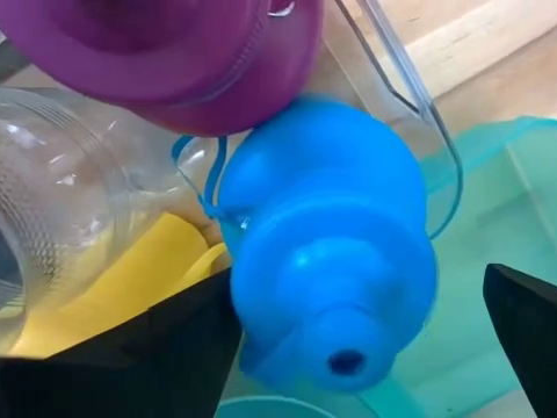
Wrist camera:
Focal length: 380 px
- Excluding the object nearer the left edge of the view, which one remains, the blue bottle seen at x=335, y=272 or the purple-capped bottle seen at x=201, y=63?
= the blue bottle
- Going left to right through the image, is the purple-capped bottle seen at x=201, y=63 the first of the purple-capped bottle seen at x=201, y=63 and the blue bottle seen at x=335, y=272 you would count?
= yes
- If your eyes travel up the frame, which of the purple-capped bottle seen at x=201, y=63 or the blue bottle seen at x=335, y=272 is the final one they meet?
= the purple-capped bottle
- If this photo were flipped upside down, would the blue bottle seen at x=335, y=272 appear below the purple-capped bottle seen at x=201, y=63?
= no
